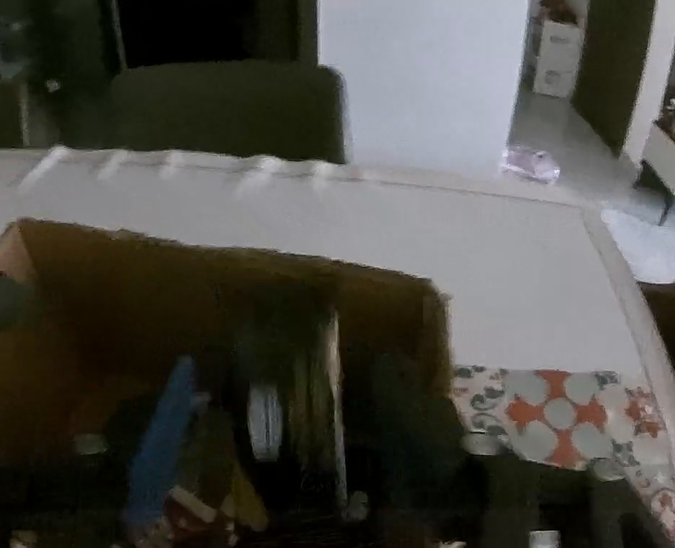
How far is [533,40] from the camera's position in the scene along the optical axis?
9.210ft

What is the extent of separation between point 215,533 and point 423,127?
1.276m

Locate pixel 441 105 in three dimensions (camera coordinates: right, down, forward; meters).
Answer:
(0.320, -0.493, 1.239)

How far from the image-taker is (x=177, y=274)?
0.676 ft

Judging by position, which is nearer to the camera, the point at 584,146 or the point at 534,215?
the point at 534,215

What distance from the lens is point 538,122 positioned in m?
2.596

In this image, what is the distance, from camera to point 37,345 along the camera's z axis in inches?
9.20

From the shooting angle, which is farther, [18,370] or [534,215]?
[534,215]

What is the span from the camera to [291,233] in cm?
45.5

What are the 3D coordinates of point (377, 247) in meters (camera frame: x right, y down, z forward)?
(0.040, -0.026, 0.441)

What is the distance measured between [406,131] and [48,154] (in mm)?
1024

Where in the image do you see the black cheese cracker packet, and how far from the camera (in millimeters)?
(299, 391), 107 millimeters

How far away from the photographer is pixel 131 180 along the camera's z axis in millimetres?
523

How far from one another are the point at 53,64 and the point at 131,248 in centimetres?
171.5

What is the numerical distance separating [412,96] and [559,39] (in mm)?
2319

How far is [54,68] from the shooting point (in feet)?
4.435

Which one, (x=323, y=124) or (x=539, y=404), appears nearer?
(x=539, y=404)

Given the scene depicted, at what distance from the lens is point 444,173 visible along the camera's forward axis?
0.552m
